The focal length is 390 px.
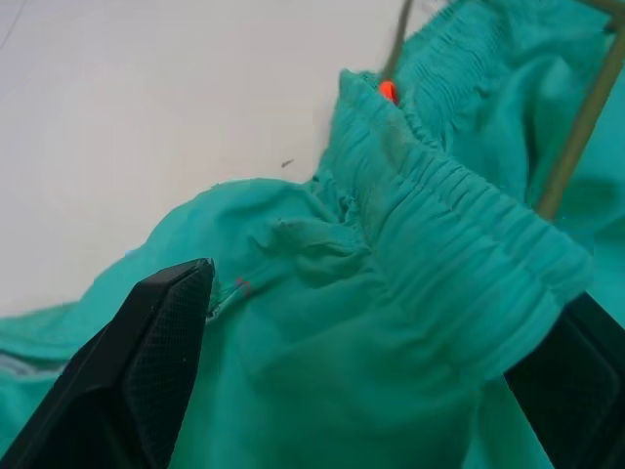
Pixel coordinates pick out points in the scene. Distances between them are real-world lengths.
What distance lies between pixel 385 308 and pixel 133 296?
5.3cm

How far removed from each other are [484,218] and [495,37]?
0.105m

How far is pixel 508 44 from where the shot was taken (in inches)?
5.42

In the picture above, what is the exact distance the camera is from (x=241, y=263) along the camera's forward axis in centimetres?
12.5

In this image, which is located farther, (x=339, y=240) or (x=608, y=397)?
(x=339, y=240)

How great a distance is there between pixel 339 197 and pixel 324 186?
1.3 cm

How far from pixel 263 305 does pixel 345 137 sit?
5.9 centimetres

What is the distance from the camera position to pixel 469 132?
5.19 inches

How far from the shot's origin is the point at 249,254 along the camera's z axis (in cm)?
12.6

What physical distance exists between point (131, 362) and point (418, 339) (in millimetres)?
53

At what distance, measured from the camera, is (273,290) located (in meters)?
0.119

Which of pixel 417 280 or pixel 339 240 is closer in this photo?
pixel 417 280

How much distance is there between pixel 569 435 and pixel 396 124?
0.077m

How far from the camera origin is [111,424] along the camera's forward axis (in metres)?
0.060

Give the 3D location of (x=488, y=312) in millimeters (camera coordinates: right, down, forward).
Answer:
(30, 13, 67)

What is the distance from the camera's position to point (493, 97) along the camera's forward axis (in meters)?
0.132

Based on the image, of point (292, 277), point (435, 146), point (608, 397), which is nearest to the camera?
point (608, 397)

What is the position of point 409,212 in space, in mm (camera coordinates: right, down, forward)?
(20, -5, 80)

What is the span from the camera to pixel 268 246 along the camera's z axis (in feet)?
0.410

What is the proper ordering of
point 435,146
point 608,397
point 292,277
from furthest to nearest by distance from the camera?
1. point 292,277
2. point 435,146
3. point 608,397

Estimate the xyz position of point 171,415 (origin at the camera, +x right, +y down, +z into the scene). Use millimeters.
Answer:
(-28, 36, 75)

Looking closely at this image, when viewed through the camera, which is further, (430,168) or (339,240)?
(339,240)

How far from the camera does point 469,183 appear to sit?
73 mm
